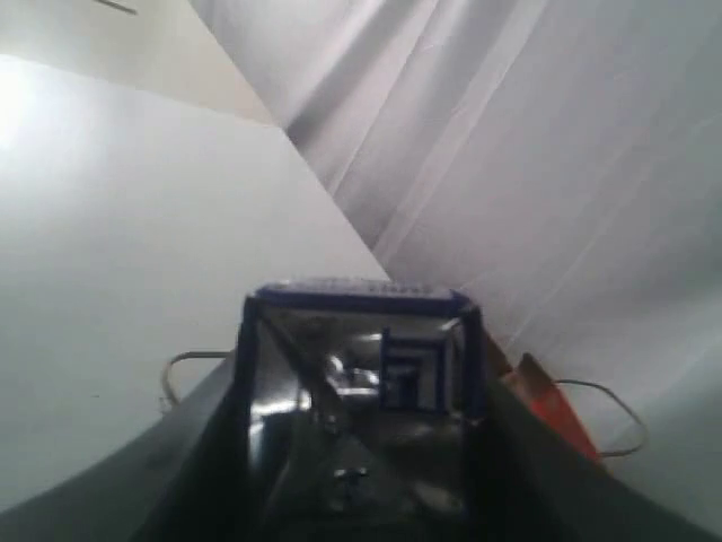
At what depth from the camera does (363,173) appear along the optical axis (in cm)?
115.5

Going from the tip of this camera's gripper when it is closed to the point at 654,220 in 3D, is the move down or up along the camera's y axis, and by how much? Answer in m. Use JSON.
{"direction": "up", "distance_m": 0.064}

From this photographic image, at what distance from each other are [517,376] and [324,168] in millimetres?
923

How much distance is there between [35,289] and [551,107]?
0.72 m

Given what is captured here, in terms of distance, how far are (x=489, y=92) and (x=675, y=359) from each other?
19.06 inches

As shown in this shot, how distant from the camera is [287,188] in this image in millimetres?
1113

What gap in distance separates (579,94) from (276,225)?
0.52 metres

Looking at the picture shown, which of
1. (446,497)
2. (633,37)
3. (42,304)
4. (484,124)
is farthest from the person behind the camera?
(484,124)

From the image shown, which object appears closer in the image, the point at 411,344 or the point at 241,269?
the point at 411,344

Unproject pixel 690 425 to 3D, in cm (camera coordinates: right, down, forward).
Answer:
(40.6, 21.9, 68.5)

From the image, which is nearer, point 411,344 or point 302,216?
point 411,344

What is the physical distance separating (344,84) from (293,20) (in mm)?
274

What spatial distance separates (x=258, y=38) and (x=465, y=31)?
2.314 ft

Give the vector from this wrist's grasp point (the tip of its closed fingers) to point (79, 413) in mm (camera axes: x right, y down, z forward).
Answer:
(-258, 123, 400)

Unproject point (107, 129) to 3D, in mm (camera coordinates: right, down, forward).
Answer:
(-439, -204, 980)

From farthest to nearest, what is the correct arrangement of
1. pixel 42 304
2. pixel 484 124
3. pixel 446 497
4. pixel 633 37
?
1. pixel 484 124
2. pixel 633 37
3. pixel 42 304
4. pixel 446 497

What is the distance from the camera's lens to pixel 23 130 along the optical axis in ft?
2.83

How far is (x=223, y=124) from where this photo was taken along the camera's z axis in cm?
122.8

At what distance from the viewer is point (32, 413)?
19.68 inches

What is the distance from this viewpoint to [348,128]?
1191mm

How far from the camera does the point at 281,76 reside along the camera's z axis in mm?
1389

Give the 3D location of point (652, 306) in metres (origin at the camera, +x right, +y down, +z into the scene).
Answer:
(0.377, 0.078, 0.720)

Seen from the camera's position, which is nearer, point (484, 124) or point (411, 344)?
point (411, 344)

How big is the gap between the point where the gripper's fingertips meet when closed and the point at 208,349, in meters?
0.57

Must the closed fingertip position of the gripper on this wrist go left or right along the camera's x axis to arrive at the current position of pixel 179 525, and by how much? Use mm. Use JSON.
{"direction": "left", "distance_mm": 19}

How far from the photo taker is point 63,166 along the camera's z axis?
829mm

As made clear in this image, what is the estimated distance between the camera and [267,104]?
4.700 feet
